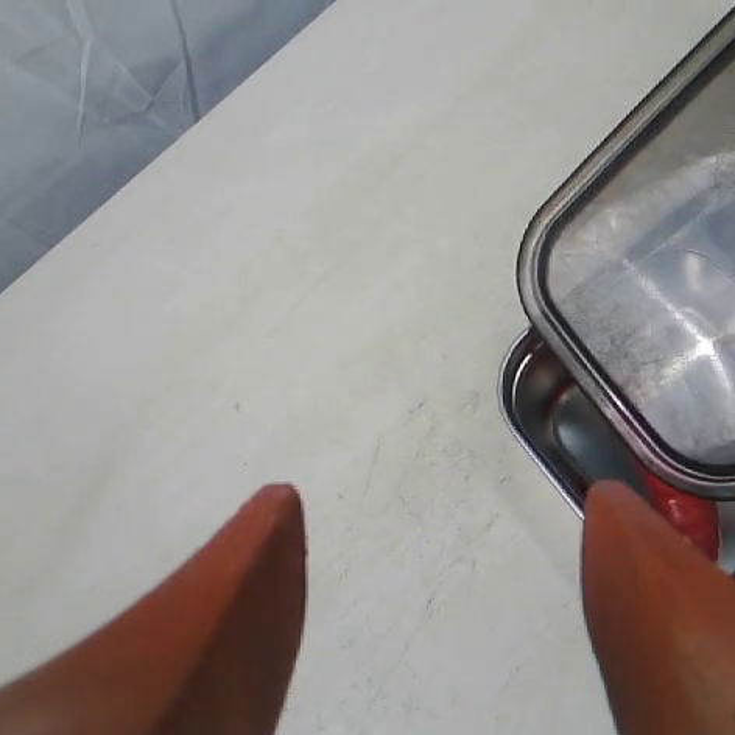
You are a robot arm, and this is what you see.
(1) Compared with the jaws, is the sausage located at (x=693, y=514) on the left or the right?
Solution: Right
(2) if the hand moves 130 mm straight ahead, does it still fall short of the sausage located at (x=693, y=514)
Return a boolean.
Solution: True
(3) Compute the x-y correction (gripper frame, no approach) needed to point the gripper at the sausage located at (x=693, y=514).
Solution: 114 mm right / 123 mm down
